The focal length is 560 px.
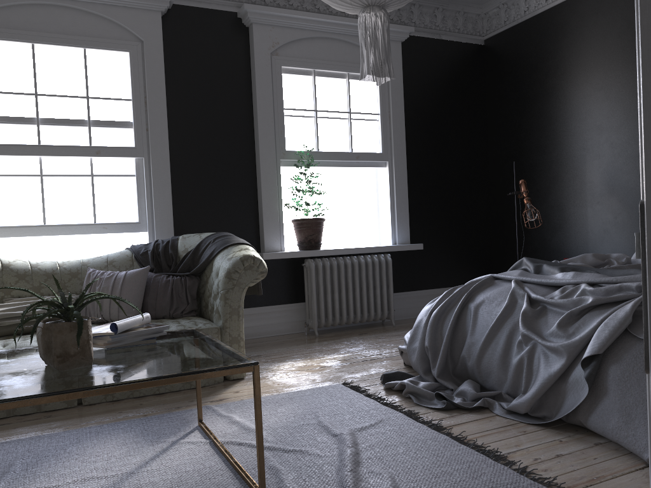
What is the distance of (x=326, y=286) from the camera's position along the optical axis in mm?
6034

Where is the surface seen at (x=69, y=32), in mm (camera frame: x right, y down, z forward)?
(-2348, -2049, 5173)

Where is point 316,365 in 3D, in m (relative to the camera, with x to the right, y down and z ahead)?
(-0.08, 0.90, 4.61)

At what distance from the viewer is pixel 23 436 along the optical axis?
10.5ft

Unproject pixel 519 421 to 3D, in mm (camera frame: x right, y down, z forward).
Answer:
(1045, 898, 3043)

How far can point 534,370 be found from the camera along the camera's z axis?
3.12 metres

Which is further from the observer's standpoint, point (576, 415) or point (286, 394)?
point (286, 394)

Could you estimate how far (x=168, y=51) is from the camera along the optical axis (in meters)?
5.65

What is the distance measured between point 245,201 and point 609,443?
425cm

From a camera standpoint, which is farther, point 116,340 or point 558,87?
point 558,87

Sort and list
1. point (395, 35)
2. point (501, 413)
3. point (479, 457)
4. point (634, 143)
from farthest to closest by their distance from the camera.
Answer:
point (395, 35) → point (634, 143) → point (501, 413) → point (479, 457)

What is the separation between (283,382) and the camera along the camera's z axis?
411 cm

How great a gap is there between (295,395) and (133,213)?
2.76 metres

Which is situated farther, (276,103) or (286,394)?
(276,103)

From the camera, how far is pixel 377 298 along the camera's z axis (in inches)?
248

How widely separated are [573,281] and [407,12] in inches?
183

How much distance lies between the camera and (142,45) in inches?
215

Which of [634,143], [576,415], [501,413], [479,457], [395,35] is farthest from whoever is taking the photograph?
[395,35]

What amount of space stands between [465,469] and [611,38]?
5.10 metres

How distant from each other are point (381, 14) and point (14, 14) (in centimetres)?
377

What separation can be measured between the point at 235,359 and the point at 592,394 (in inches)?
69.0

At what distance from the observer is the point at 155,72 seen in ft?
17.9

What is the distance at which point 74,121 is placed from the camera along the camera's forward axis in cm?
521
